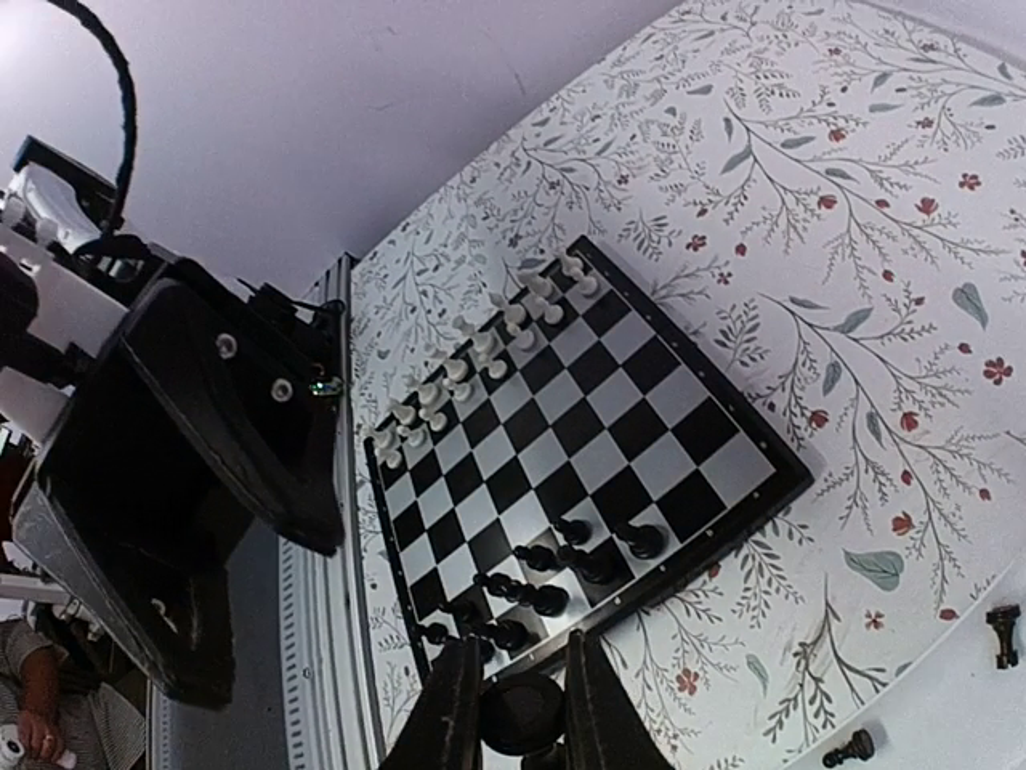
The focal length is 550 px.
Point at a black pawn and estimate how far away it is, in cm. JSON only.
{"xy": [646, 541], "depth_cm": 28.3}
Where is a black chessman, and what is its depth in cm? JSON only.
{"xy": [597, 570], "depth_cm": 29.6}
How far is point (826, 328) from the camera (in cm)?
29.3
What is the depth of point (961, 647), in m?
0.171
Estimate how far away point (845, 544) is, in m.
0.234
